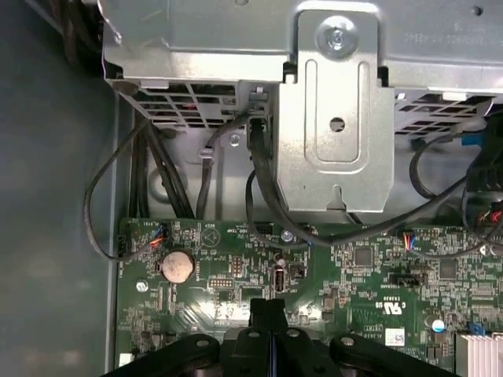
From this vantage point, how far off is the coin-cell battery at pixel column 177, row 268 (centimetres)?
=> 20 centimetres or so.
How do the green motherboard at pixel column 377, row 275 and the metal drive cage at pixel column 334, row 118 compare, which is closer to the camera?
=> That's the metal drive cage.
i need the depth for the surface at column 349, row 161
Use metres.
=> About 0.13 metres from the camera.
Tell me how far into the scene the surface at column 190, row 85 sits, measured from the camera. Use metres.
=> About 0.14 metres.
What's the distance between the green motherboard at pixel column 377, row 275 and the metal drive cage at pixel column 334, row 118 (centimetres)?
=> Looks like 13 centimetres.
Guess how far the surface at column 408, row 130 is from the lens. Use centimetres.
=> I'd estimate 20 centimetres.
